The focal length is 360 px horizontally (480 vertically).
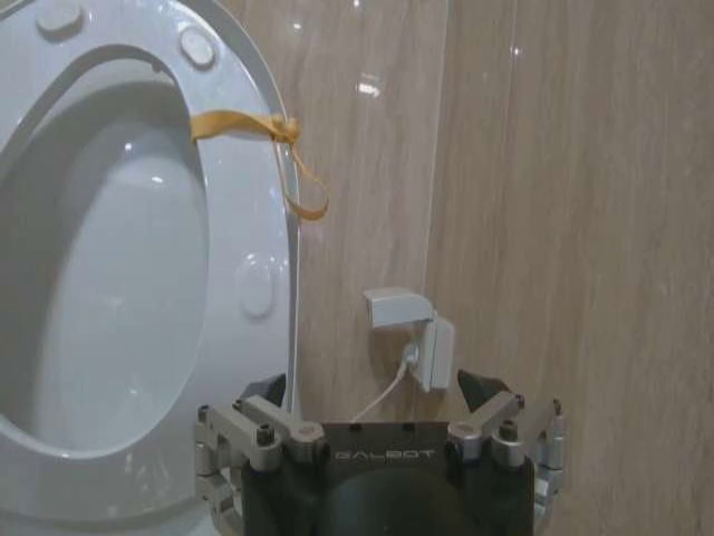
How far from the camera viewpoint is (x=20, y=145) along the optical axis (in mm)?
329

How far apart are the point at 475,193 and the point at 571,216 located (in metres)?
0.243

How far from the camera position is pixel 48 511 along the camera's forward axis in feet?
0.977

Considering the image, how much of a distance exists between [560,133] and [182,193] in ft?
1.542

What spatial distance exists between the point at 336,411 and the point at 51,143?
1.688ft

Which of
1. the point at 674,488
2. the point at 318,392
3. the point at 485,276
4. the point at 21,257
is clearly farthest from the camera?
the point at 318,392

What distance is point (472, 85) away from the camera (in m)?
0.702

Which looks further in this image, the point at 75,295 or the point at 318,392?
the point at 318,392

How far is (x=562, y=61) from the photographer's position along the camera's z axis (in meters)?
0.467

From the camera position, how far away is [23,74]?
13.27 inches

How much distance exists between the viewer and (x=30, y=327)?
1.163 ft

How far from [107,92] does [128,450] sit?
0.914 ft

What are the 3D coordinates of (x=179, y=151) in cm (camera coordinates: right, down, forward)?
(-21.0, -11.0, 41.2)

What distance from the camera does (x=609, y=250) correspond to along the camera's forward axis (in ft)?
1.241

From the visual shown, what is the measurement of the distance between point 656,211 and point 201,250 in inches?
18.23

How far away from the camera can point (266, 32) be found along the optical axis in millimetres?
690

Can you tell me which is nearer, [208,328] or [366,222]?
[208,328]

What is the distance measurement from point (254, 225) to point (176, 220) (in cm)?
12.3

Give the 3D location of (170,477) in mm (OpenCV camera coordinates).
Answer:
(-168, 131, 314)

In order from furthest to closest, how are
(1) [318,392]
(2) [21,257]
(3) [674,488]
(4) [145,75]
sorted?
(1) [318,392]
(4) [145,75]
(2) [21,257]
(3) [674,488]

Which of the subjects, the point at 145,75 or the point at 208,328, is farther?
the point at 145,75

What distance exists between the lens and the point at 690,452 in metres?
0.293

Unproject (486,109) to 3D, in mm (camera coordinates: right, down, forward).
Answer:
(226, -227, 645)
